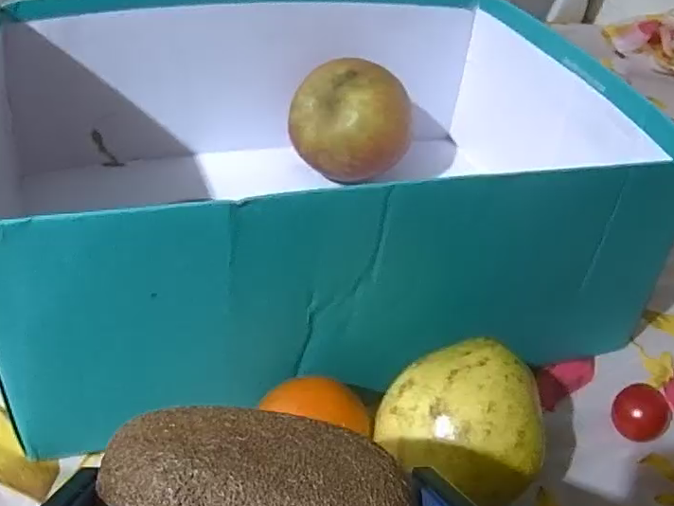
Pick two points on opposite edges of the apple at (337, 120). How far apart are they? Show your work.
True size ≈ 7.0 cm
Endpoints: (287, 120), (413, 120)
Size in the image = 413 − 287 = 126 px
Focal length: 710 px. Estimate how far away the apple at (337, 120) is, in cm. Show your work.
Depth = focal length × true size ÷ size in the image = 710 × 7.0 ÷ 126 = 39.4 cm
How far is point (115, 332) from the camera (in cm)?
22.0
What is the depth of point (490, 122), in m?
0.410
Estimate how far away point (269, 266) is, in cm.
21.6
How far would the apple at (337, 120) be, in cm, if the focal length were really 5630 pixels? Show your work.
Depth = focal length × true size ÷ size in the image = 5630 × 7.0 ÷ 126 = 312.8 cm
